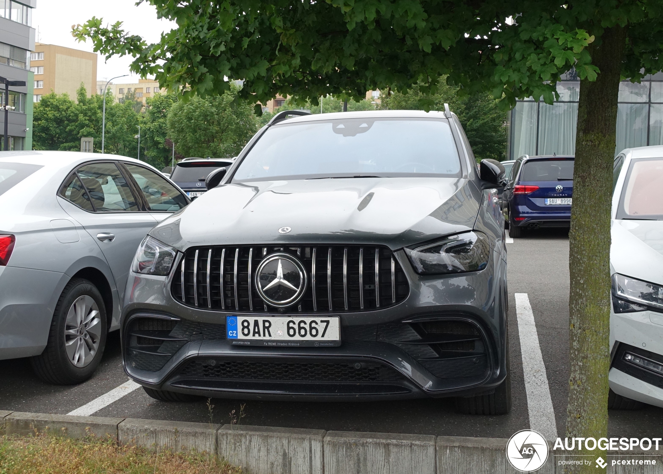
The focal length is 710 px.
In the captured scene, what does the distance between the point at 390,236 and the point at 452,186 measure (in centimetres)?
99

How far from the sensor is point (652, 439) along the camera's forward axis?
11.2ft

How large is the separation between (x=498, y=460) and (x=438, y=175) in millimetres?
1974

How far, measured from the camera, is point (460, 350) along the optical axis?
322 cm

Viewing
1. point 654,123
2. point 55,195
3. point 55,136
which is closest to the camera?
point 55,195

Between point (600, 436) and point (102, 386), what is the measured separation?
3093mm

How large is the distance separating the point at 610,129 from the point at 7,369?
167 inches

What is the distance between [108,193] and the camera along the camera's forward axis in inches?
205

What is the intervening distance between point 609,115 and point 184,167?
12.6 metres

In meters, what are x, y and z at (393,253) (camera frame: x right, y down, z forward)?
(0.28, 0.07, 3.21)

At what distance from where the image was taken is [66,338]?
441cm

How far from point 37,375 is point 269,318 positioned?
6.54ft

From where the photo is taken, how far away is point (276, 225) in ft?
11.1

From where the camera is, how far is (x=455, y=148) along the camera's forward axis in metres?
4.77

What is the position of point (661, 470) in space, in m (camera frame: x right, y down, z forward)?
(1.31, 0.92, 2.82)

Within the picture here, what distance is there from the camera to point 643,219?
4.38m

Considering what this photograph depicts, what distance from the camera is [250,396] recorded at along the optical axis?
3.29 meters

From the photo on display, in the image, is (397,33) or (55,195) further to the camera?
(55,195)

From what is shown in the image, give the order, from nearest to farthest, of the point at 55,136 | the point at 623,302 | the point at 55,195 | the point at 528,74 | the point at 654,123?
the point at 528,74
the point at 623,302
the point at 55,195
the point at 654,123
the point at 55,136

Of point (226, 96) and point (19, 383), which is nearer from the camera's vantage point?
point (226, 96)

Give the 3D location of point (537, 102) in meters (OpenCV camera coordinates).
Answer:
(0.67, -0.44, 2.33)

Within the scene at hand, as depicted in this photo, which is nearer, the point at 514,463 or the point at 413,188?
the point at 514,463

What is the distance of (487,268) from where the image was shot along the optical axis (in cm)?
332
